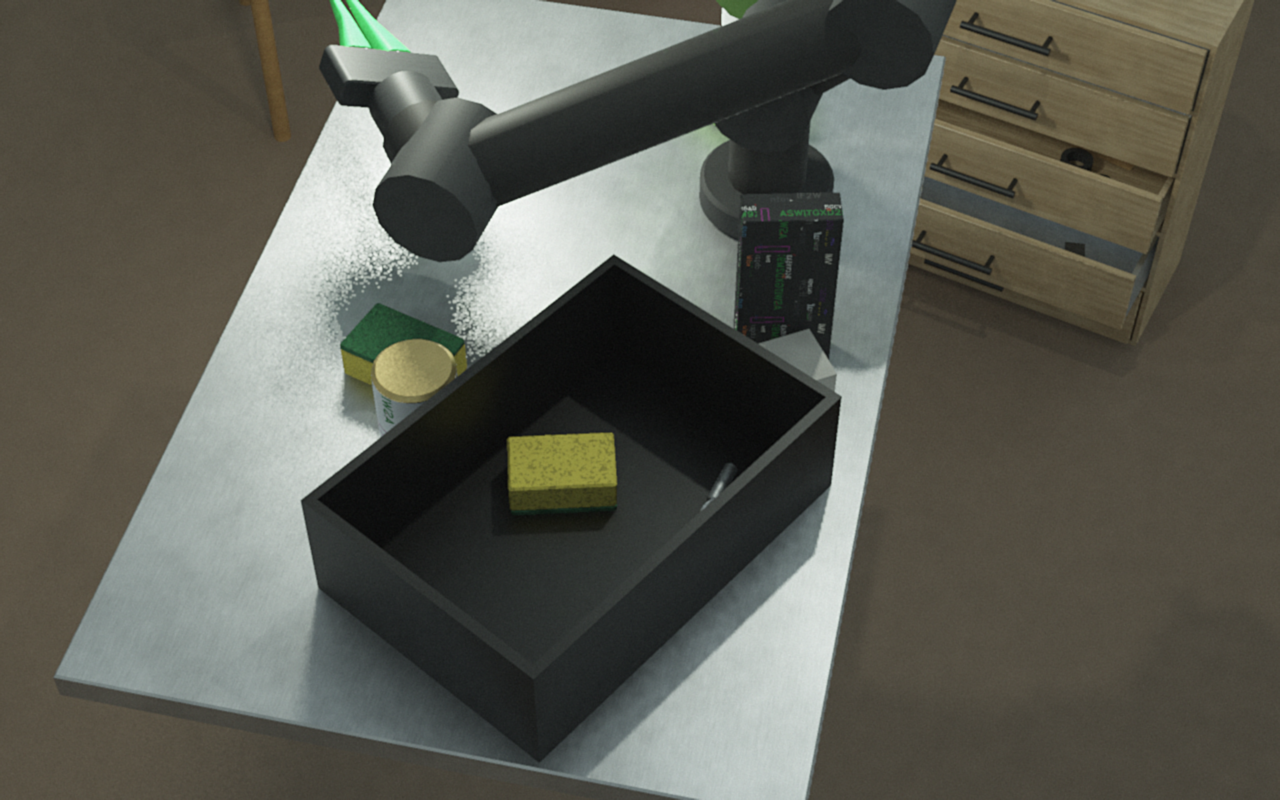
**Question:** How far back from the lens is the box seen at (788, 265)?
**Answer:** The box seen at (788, 265) is at a depth of 1.78 metres.

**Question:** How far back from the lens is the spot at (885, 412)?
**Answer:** The spot at (885, 412) is at a depth of 2.93 metres.

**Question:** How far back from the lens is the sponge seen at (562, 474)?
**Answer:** The sponge seen at (562, 474) is at a depth of 1.74 metres.

